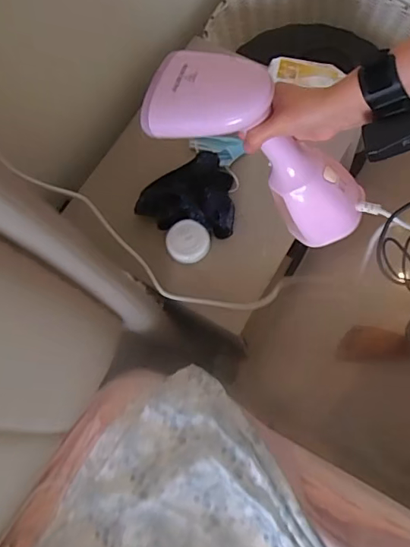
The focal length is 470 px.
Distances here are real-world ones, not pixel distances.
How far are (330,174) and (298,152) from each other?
0.167 feet

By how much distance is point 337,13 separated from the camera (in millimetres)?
1079

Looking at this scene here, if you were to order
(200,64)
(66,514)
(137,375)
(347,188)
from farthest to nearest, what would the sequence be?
(137,375), (66,514), (347,188), (200,64)

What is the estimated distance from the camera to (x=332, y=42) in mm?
1167

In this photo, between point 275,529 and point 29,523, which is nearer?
point 275,529

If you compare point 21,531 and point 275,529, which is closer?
point 275,529

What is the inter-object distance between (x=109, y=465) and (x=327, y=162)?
48.7 centimetres

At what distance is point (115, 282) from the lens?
61.6 cm

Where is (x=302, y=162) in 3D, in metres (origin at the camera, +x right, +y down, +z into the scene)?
(0.116, -0.133, 0.541)

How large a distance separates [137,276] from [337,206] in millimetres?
389

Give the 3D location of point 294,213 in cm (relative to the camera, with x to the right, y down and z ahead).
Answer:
(11.5, -7.8, 58.3)

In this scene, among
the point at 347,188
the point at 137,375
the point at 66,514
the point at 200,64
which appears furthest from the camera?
the point at 137,375

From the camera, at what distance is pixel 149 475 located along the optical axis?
2.113 feet

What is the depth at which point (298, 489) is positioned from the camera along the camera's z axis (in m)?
0.64

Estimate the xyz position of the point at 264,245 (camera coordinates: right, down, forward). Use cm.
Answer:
(12.2, -5.9, 93.4)

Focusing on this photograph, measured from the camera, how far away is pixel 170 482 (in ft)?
2.05

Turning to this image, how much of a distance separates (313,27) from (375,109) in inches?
34.57

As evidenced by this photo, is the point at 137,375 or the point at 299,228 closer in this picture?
the point at 299,228

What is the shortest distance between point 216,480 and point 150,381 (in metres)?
0.18

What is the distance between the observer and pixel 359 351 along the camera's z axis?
1151 millimetres

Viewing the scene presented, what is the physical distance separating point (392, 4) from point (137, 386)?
0.98 metres

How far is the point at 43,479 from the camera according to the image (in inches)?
26.30

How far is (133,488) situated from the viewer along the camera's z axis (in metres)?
0.64
